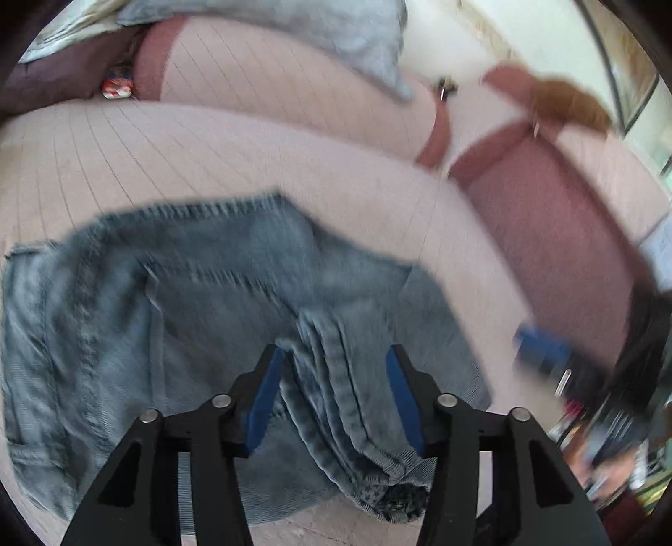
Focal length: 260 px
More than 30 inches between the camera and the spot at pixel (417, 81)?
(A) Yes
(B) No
(B) No
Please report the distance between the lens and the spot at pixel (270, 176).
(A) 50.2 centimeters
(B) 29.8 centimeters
(B) 29.8 centimeters
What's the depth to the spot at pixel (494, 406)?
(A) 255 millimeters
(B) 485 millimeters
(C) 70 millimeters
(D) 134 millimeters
(A) 255 millimeters
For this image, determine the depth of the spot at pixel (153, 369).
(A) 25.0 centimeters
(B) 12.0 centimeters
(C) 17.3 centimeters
(B) 12.0 centimeters
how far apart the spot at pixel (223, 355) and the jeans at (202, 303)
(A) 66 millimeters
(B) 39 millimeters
(B) 39 millimeters
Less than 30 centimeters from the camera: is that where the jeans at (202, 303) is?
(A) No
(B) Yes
(B) Yes
